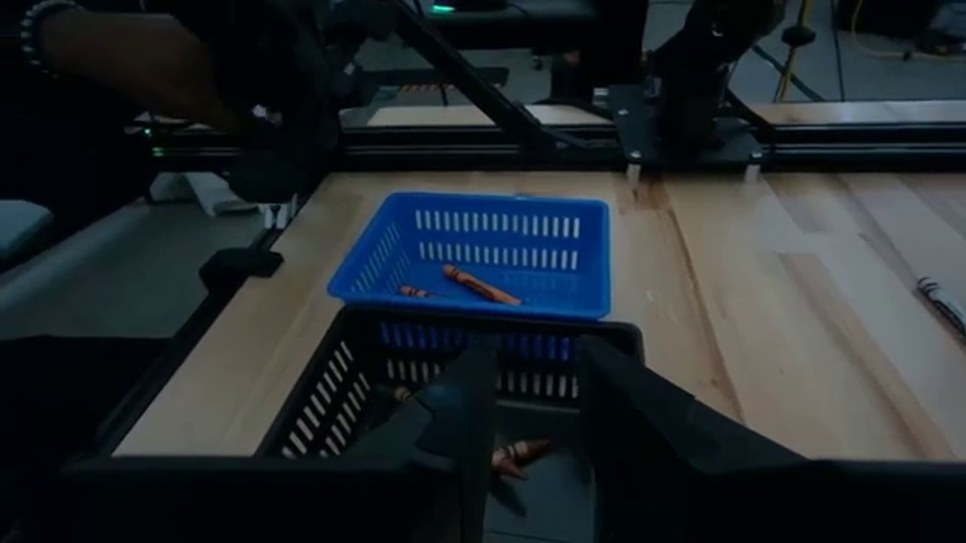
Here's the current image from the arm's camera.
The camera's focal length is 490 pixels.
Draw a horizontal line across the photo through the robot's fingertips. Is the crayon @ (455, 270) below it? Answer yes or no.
No.
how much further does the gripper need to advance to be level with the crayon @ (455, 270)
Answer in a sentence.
For the fingertips to be even with the crayon @ (455, 270), the arm must advance 23.3 centimetres.
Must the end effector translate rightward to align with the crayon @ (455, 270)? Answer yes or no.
No.
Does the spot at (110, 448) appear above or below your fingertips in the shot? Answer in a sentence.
The spot at (110, 448) appears below the fingertips in the shot.
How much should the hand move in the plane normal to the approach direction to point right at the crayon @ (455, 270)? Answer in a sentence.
It's 3.4 centimetres left and 6.6 centimetres down in the gripper's frame.
